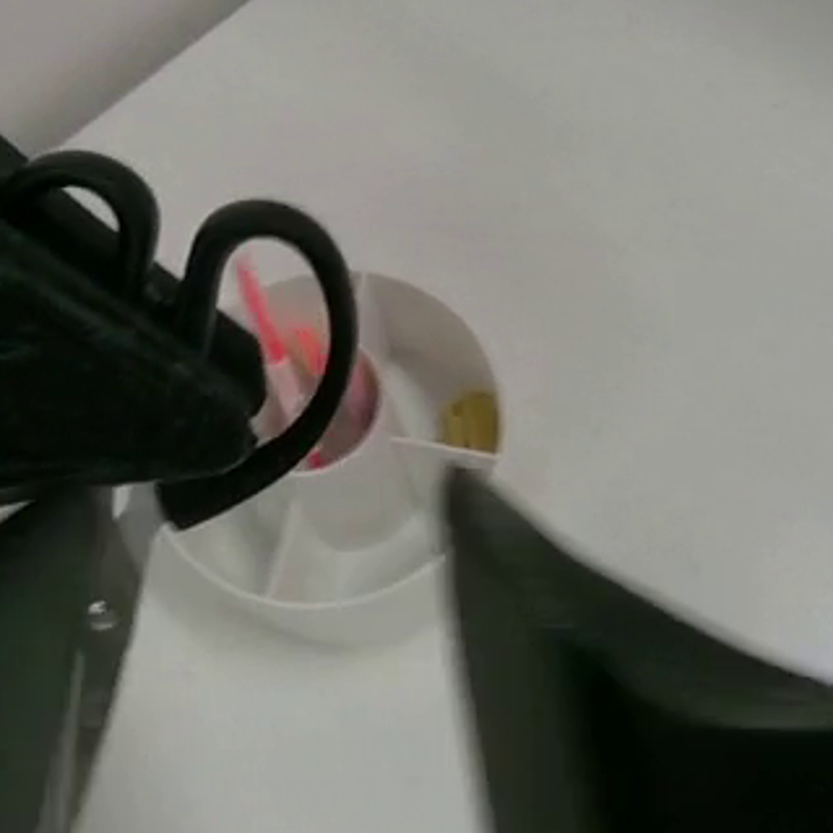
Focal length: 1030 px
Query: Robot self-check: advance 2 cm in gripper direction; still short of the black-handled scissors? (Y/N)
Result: Y
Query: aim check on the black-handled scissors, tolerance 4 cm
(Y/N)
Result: Y
